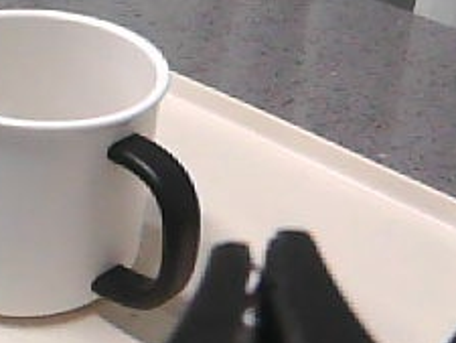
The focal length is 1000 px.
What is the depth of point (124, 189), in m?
0.350
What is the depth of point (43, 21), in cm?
39.9
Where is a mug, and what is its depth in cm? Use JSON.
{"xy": [39, 159], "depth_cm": 32.6}
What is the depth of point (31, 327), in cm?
36.1
